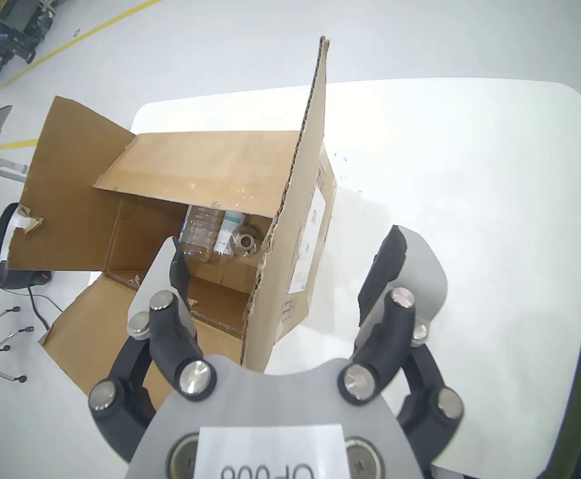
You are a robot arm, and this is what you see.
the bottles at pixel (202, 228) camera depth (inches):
15.8
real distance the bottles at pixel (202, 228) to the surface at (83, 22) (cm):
419.5
